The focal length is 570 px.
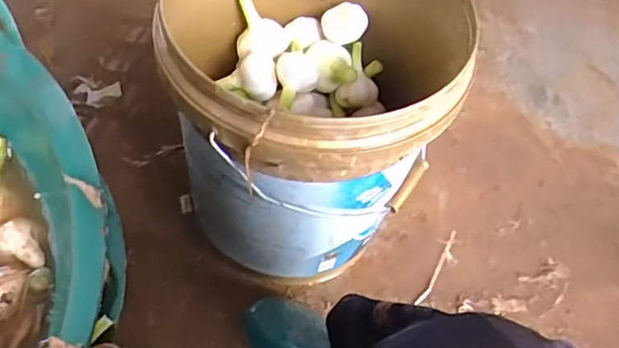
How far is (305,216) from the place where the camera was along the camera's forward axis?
0.624 meters

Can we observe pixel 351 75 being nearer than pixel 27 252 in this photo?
No

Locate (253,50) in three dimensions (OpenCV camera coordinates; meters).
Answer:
(-0.070, -0.155, 0.704)

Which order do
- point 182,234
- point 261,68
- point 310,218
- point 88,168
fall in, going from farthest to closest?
point 182,234
point 261,68
point 310,218
point 88,168

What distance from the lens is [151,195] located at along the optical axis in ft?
2.808

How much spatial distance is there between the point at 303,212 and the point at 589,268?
1.941ft

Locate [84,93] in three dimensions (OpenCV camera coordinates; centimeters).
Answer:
(-37.9, -13.5, 92.7)

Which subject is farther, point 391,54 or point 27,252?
point 391,54

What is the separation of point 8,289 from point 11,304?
0.041 feet

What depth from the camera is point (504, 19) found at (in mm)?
1301

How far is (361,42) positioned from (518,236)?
454 mm

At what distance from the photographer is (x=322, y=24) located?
0.749 meters

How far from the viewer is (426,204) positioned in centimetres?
95.7

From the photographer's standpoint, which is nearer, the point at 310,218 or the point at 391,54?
the point at 310,218

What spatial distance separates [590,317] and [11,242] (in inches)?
31.99

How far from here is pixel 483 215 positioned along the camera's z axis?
99.9cm

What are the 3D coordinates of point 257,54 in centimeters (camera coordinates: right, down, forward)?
(-6.6, -14.9, 70.1)

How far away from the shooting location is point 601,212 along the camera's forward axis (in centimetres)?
113.4

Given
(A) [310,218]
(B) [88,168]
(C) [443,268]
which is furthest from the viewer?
(C) [443,268]

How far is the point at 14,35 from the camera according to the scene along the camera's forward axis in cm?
45.7

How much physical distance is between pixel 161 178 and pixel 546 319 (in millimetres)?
621

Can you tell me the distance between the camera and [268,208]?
614mm

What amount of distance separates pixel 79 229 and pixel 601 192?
1079mm
